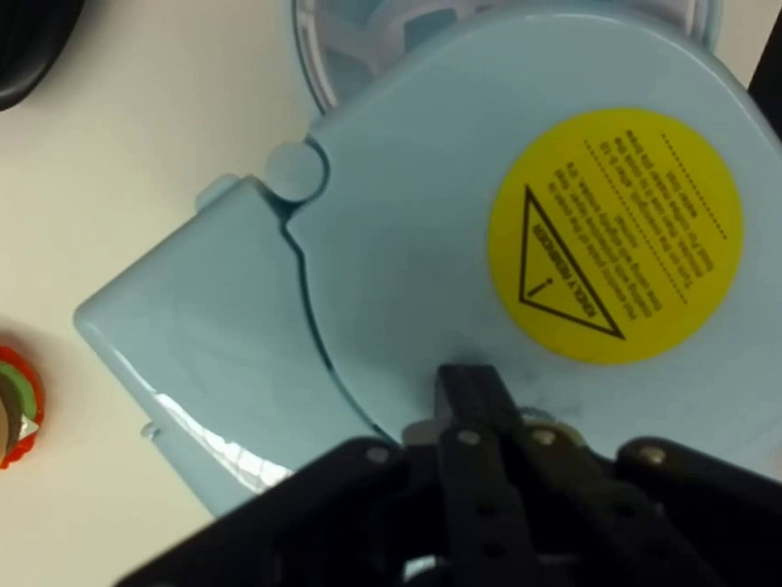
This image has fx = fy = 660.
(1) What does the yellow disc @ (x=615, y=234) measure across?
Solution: about 6.6 centimeters
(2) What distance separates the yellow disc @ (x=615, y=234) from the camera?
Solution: about 16.8 centimeters
